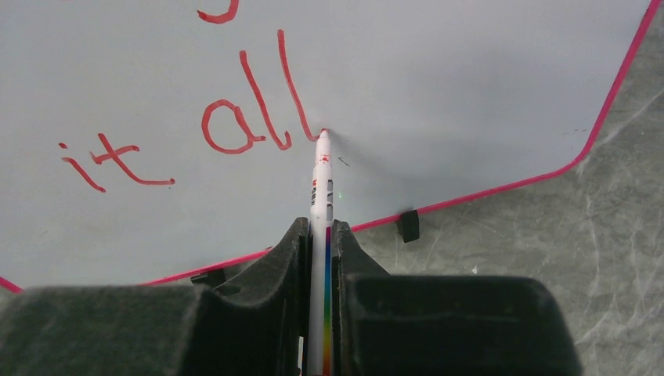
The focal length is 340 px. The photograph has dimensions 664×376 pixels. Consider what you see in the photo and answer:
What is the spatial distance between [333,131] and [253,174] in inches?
2.11

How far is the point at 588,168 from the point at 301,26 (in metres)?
0.29

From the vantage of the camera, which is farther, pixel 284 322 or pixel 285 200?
pixel 285 200

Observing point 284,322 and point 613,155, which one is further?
point 613,155

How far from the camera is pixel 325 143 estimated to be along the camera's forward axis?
180 mm

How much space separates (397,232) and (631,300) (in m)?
0.21

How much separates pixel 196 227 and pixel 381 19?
16.7cm

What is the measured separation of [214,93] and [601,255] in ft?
1.08

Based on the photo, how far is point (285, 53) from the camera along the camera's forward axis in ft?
0.51

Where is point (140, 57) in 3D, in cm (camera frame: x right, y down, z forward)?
(-8.5, -5.5, 14.4)

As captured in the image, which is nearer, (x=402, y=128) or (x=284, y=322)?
(x=284, y=322)

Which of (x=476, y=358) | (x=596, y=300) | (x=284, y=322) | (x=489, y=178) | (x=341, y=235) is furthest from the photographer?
(x=596, y=300)

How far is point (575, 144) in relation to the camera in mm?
240

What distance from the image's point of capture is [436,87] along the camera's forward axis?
184mm

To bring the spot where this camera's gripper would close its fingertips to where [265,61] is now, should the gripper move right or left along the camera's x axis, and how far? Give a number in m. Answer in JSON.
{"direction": "left", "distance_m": 0.028}

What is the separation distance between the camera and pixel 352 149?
0.665 feet

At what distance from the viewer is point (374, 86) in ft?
0.58

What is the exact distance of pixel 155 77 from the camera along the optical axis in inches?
5.96

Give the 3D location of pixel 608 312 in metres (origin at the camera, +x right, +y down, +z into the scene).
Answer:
(0.227, 0.105, 0.281)

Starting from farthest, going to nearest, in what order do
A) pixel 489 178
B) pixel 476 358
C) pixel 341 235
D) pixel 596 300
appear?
pixel 596 300
pixel 489 178
pixel 341 235
pixel 476 358

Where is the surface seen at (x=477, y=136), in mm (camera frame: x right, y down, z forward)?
(88, -32, 215)

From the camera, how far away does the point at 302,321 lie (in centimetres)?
10.9

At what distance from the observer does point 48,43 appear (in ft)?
0.44

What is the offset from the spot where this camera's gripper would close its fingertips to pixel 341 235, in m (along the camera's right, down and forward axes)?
(0.007, -0.001, -0.024)

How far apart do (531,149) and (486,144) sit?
3.8 cm

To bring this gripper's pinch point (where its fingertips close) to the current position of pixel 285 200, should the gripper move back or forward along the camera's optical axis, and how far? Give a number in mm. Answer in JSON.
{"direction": "forward", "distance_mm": 72}

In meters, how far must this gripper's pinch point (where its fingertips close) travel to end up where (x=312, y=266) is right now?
0.03
